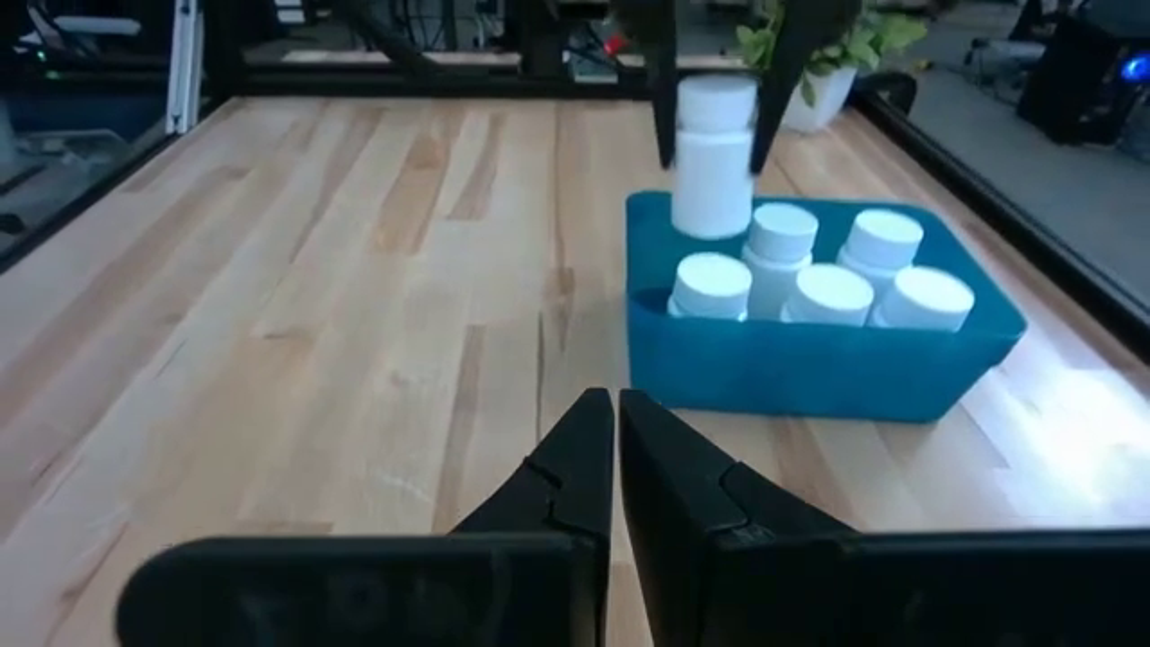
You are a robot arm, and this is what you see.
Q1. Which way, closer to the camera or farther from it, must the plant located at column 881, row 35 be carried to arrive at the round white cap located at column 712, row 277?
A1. closer

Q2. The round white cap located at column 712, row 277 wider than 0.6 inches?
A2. yes

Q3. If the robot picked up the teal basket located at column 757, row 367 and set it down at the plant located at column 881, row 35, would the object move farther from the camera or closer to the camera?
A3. farther

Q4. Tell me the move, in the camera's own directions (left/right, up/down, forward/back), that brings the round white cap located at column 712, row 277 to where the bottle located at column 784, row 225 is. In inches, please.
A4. right 2.0 inches, up 1.3 inches, forward 1.7 inches

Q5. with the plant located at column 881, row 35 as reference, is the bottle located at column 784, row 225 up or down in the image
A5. down

